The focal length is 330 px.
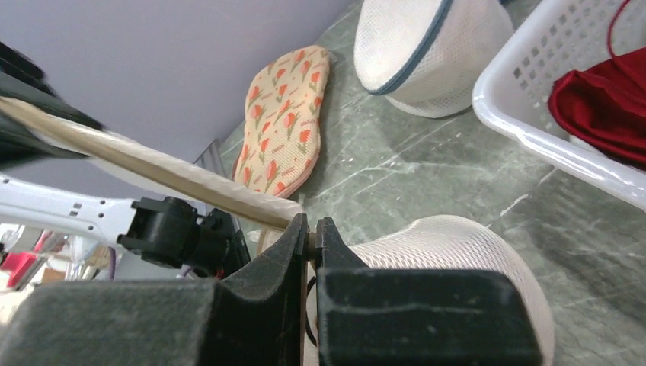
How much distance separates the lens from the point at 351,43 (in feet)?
1.882

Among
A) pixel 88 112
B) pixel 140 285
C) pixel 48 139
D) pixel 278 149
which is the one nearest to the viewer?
pixel 140 285

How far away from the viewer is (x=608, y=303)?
0.774 ft

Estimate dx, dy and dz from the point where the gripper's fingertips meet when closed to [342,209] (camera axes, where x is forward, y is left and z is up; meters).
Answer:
(0.277, -0.023, -0.017)

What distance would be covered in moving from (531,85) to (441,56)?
0.259ft

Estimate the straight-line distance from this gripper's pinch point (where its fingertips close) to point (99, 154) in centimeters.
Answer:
8.9

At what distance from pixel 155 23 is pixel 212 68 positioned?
116mm

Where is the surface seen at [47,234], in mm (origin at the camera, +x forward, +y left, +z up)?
(704, 606, -114)

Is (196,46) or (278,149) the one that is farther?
(196,46)

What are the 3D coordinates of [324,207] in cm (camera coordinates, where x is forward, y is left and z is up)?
(44.7, 0.6, -3.4)

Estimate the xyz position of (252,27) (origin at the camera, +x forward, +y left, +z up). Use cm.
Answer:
(61.4, 14.3, 28.8)

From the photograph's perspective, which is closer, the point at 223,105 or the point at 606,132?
the point at 606,132

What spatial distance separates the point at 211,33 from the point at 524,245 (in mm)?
588

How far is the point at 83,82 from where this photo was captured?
55.8cm

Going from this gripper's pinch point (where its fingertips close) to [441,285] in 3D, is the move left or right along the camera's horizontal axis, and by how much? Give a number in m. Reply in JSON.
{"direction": "right", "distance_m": 0.017}

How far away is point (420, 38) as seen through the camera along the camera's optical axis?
0.302 metres

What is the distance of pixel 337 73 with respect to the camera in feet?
1.844

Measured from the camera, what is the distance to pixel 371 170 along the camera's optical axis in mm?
425

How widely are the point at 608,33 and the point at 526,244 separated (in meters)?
0.186

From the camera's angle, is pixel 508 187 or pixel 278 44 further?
pixel 278 44

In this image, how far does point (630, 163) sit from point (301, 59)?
1.585ft

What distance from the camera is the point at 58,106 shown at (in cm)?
12.2

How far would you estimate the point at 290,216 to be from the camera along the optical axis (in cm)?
15.7

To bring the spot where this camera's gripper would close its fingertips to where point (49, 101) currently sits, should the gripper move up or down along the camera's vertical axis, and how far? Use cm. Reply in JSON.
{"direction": "up", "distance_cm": 4.8}

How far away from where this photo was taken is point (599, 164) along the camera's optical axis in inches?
7.24

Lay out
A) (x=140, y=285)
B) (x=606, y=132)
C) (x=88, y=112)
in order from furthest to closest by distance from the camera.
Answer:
(x=88, y=112)
(x=606, y=132)
(x=140, y=285)

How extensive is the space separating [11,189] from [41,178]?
0.292 m
